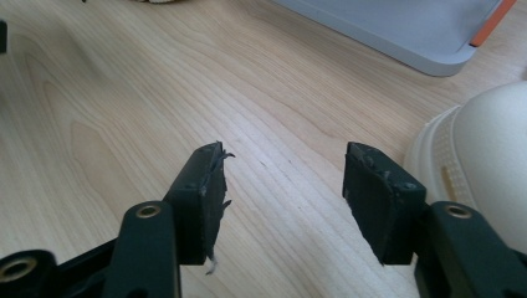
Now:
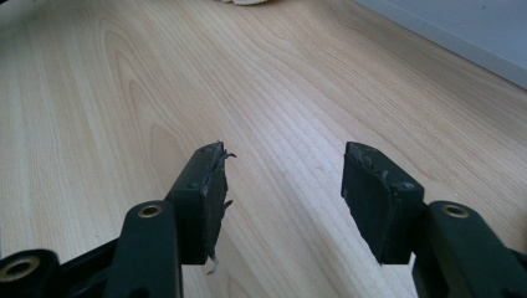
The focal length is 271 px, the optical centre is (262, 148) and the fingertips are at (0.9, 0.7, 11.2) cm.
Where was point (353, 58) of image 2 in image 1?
[262, 44]
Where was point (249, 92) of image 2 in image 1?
[169, 82]
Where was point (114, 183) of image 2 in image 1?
[33, 183]
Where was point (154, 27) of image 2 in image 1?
[67, 28]
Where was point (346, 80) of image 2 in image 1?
[257, 63]
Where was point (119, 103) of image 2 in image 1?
[33, 104]
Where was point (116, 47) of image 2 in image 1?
[25, 50]
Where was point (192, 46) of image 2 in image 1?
[109, 44]
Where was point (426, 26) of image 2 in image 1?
[320, 13]
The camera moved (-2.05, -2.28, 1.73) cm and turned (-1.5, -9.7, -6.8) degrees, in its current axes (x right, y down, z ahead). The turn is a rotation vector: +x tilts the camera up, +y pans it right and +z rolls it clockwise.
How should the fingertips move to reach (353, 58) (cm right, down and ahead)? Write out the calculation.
Match in image 1: (262, 44)
Lens distortion: small
With the camera's turn undone = (262, 44) rotated by (1.5, 9.7, 6.8) degrees = (322, 37)
Shift in x = 322 - 353 = -31 px
Pixels from centre = 322 - 262 = 60 px
Depth = (focal length * move right - pixels from centre * move ahead) / shift = (271 * (-2.05) - 60 * 1.73) / (-31) = (-555.55 - 103.8) / (-31) = -659.35 / (-31) = 21.3 cm
Right of the camera = (x - centre x) * depth / focal length = (353 - 262) * 21.3 / 271 = 7.2 cm
Down from the camera = (y - centre y) * depth / focal length = (58 - 148) * 21.3 / 271 = -7.1 cm
Offset = (right, down, depth) - fingertips = (7.2, -7.1, 21.3) - (0.9, 0.7, 11.2) = (6.3, -7.8, 10.1) cm
Is that point where the fingertips would close? no
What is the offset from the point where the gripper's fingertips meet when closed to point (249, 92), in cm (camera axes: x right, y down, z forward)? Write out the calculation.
Match in image 1: (169, 82)
Lens distortion: small
With the camera's turn undone = (169, 82) rotated by (1.5, 9.7, 6.8) degrees = (226, 70)
Shift in x = 226 - 249 = -23 px
Pixels from centre = 226 - 262 = -36 px
Depth = (focal length * move right - pixels from centre * move ahead) / shift = (271 * (-2.05) - (-36) * 1.73) / (-23) = (-555.55 - (-62.28)) / (-23) = -493.27 / (-23) = 21.4 cm
Right of the camera = (x - centre x) * depth / focal length = (249 - 262) * 21.4 / 271 = -1.0 cm
Down from the camera = (y - centre y) * depth / focal length = (92 - 148) * 21.4 / 271 = -4.4 cm
Offset = (right, down, depth) - fingertips = (-1.0, -4.4, 21.4) - (0.9, 0.7, 11.2) = (-1.9, -5.1, 10.2) cm
Is that point where the fingertips would close? no
